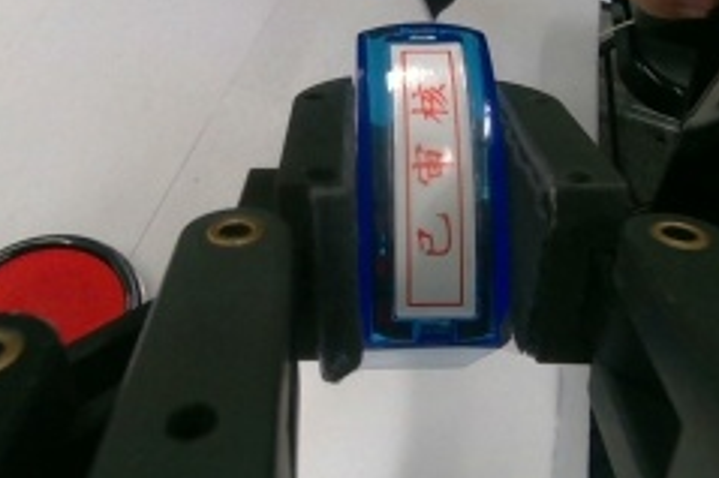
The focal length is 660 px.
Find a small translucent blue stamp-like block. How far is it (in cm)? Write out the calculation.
Pixel: (431, 136)
Edge pixels: (431, 25), (431, 362)
Size in the image = 362 - 25 = 337 px
Real size: about 5.6 cm
Depth = focal length * real size / size in the image = 660 * 5.6 / 337 = 11.0 cm
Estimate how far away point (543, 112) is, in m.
0.10
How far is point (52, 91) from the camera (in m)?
0.32
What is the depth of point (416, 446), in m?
0.24
